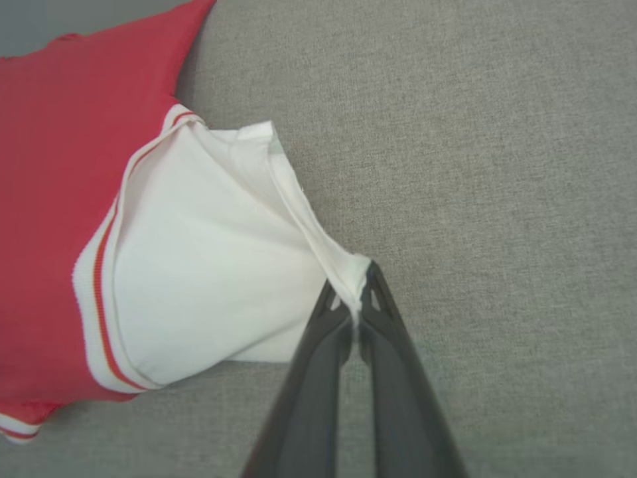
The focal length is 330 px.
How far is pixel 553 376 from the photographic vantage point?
0.430 ft

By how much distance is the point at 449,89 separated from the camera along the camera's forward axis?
17.8 centimetres

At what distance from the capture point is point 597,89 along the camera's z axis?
6.33 inches

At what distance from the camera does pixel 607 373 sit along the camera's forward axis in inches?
5.01

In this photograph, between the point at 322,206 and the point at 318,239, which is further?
the point at 322,206

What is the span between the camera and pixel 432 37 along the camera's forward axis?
19.2 cm

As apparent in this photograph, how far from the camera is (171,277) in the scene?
132mm

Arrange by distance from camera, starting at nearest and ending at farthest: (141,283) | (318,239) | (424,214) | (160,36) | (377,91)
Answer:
(318,239) < (141,283) < (424,214) < (377,91) < (160,36)

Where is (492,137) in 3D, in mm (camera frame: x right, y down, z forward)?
(92, -54, 164)

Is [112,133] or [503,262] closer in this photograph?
[503,262]

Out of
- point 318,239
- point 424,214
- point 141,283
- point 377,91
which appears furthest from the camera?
point 377,91

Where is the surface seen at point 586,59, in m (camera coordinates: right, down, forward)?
(0.152, -0.102, 0.167)

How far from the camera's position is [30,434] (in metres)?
0.161

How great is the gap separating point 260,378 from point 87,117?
18.0cm

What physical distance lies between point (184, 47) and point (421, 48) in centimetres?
15.2

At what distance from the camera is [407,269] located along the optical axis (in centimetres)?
15.4

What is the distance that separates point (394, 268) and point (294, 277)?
56 mm

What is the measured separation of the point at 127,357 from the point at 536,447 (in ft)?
0.574

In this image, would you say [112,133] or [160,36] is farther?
[160,36]

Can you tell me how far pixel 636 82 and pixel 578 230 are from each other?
0.097m

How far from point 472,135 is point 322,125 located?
0.271 feet

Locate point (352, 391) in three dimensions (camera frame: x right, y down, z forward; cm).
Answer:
(1.5, 6.8, 14.3)

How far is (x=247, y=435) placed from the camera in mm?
151
